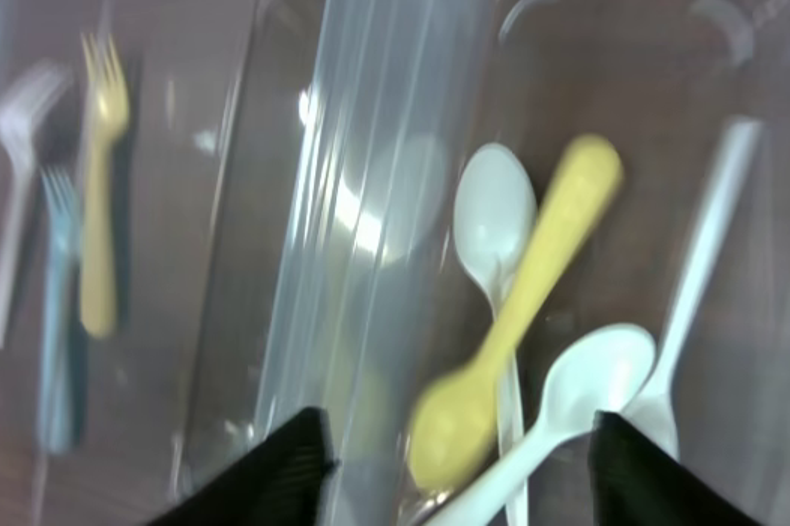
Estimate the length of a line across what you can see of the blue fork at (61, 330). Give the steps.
Physical size ≈ 15.8 cm
Opposite edges: (59, 453), (65, 173)
Size in pixels = √((65 - 59)² + (453 - 173)²) = 280 px
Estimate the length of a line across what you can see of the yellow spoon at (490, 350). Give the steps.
Physical size ≈ 16.9 cm
Opposite edges: (422, 489), (595, 137)
Size in pixels = √((595 - 422)² + (489 - 137)²) = 392 px
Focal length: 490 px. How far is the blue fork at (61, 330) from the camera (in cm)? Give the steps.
Depth = focal length · physical size / size in pixels = 490 · 15.8 / 280 = 27.6 cm
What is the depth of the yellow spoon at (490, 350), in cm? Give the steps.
Depth = focal length · physical size / size in pixels = 490 · 16.9 / 392 = 21.1 cm
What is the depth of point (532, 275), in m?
0.200
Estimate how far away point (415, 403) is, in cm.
22.6
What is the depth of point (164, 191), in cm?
25.6
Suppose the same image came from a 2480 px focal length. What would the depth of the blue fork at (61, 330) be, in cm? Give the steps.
Depth = focal length · physical size / size in pixels = 2480 · 15.8 / 280 = 139.9 cm
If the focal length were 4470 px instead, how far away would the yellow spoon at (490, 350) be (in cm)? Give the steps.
Depth = focal length · physical size / size in pixels = 4470 · 16.9 / 392 = 192.7 cm
